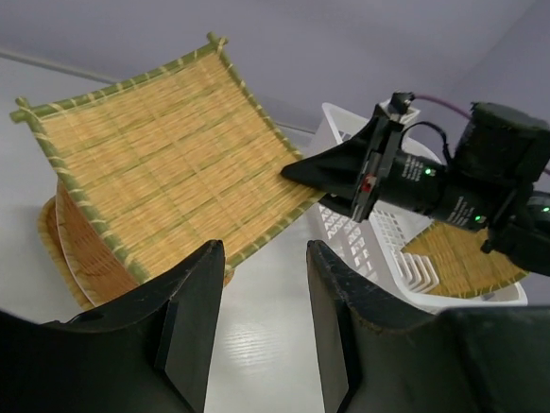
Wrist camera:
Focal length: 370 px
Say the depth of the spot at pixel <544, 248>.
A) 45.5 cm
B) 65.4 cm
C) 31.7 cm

C

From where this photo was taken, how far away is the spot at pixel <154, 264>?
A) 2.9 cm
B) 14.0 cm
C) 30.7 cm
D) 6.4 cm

C

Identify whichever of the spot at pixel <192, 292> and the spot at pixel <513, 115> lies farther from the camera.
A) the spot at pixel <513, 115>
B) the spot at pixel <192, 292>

A

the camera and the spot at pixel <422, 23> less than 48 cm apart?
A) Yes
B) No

B

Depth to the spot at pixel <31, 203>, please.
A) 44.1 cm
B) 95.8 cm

A

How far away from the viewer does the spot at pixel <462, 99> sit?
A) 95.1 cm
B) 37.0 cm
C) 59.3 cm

A

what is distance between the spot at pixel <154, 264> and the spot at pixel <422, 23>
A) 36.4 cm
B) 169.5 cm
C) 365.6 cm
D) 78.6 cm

D

